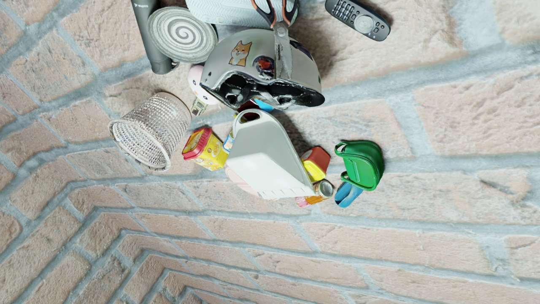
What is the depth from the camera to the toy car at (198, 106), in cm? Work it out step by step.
Opposite edges: (202, 101), (193, 114)
True span parallel to the image plane ≈ 4.8 cm
Span in the image = sqrt((202 - 193)^2 + (114 - 101)^2) = 16 px
Focal length ≈ 390 px
Depth = focal length * true span / span in the image = 390 * 4.8 / 16 = 117.0 cm
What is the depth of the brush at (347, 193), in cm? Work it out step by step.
Opposite edges: (354, 185), (337, 204)
True span parallel to the image plane ≈ 7.5 cm
Span in the image = sqrt((354 - 337)^2 + (204 - 185)^2) = 25 px
Depth = focal length * true span / span in the image = 390 * 7.5 / 25 = 117.0 cm
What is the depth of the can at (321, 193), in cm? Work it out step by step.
Opposite edges: (295, 201), (333, 185)
True span parallel to the image plane ≈ 13.1 cm
Span in the image = sqrt((333 - 295)^2 + (201 - 185)^2) = 41 px
Depth = focal length * true span / span in the image = 390 * 13.1 / 41 = 124.6 cm
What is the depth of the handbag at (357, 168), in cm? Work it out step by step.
Opposite edges: (363, 140), (363, 189)
True span parallel to the image plane ≈ 13.1 cm
Span in the image = 189 - 140 = 49 px
Depth = focal length * true span / span in the image = 390 * 13.1 / 49 = 104.3 cm
